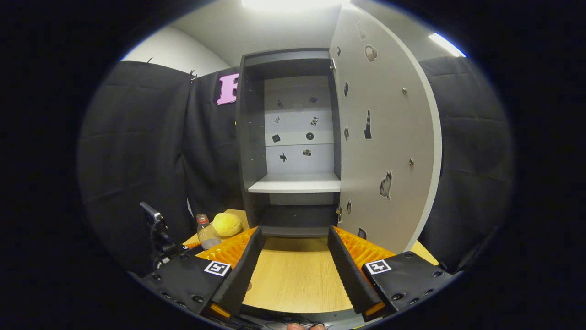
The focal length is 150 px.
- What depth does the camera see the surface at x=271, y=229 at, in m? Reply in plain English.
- The surface at x=271, y=229 appears at a camera distance of 0.554 meters.
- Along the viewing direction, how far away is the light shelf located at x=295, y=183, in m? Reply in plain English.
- As far as I can tell, the light shelf located at x=295, y=183 is 0.561 meters from the camera.
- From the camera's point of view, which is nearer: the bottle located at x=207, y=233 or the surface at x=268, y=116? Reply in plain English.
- For the bottle located at x=207, y=233 versus the surface at x=268, y=116, closer to the camera is the bottle located at x=207, y=233.
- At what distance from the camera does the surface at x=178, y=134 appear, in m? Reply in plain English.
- Looking through the camera, the surface at x=178, y=134 is about 0.732 meters away.
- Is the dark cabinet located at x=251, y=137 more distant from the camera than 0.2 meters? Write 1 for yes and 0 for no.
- 1
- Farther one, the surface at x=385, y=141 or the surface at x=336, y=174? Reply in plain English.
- Ranking the surface at x=385, y=141 and the surface at x=336, y=174 by depth, the farther comes out as the surface at x=336, y=174.
